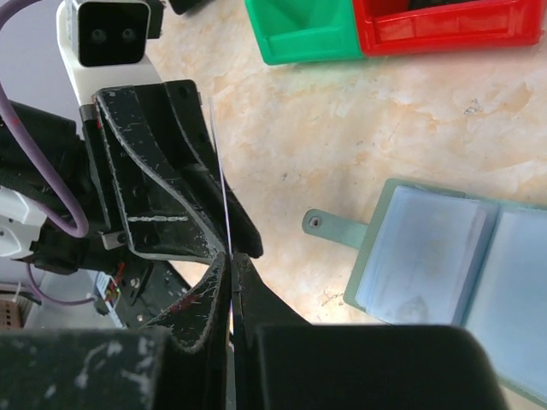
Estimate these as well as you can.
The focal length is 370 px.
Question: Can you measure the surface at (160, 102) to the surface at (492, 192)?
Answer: About 8.7 inches.

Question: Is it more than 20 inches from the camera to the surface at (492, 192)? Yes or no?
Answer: No.

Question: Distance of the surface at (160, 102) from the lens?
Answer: About 8.7 inches.

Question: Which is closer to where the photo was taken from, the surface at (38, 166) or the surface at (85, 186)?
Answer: The surface at (38, 166).

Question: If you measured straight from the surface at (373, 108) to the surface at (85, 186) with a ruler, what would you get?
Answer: About 9.9 inches.

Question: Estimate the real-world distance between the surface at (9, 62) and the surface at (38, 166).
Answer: About 22.2 inches.

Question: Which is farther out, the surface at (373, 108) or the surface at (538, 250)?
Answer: The surface at (373, 108).

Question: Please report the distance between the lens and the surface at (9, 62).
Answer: About 24.7 inches.

